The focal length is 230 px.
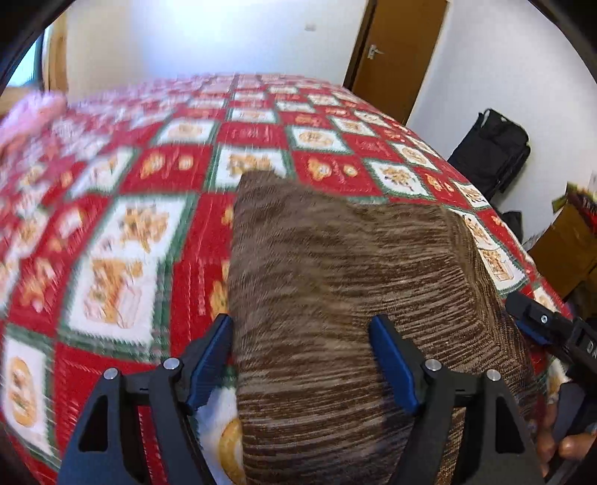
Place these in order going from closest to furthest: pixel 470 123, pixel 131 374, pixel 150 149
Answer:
pixel 131 374
pixel 150 149
pixel 470 123

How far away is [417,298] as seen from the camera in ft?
0.449

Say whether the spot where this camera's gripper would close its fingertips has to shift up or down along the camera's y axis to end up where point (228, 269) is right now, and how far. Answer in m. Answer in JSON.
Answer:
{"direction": "up", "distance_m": 0.028}

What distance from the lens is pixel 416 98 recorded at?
1585 mm

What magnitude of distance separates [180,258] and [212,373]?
81 millimetres

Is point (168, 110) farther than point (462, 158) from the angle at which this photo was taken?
No

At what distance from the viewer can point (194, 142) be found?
22.5cm

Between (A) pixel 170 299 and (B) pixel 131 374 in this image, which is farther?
(A) pixel 170 299

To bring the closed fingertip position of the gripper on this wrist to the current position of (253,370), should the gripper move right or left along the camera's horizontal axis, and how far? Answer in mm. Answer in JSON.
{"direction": "left", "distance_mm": 21}

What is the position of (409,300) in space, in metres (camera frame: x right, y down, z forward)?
(0.070, 0.028, 0.135)

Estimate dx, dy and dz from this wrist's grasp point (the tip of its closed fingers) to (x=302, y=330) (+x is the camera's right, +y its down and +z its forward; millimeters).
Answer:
(1, -1, -27)

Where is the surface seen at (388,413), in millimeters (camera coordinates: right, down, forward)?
(41, 74, 85)

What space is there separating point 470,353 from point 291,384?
12.1cm

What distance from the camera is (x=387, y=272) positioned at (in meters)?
0.145

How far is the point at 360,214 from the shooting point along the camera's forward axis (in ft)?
0.583

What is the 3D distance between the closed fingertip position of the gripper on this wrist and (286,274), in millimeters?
28

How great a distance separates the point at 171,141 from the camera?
222 mm

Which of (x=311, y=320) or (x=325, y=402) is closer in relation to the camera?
(x=325, y=402)

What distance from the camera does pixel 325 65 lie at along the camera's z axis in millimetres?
1362

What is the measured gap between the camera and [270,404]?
0.081 metres

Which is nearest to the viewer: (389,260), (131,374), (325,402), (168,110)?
(131,374)

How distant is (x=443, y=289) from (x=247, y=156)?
0.717ft

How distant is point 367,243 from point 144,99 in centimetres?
61.2

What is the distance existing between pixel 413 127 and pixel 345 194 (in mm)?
2247

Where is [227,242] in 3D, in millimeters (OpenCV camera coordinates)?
(-50, -10, 148)

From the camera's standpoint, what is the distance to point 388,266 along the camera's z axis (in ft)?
0.485

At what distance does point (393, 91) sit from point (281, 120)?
6.399 feet
